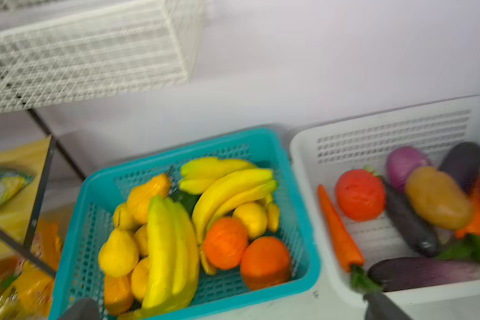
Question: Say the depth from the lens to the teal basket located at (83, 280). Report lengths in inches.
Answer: 17.8 inches

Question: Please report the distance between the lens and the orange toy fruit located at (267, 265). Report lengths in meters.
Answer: 0.412 meters

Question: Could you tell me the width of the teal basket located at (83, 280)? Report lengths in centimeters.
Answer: 35.6 centimeters

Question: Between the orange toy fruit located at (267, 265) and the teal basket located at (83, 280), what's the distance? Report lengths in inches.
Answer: 10.7 inches

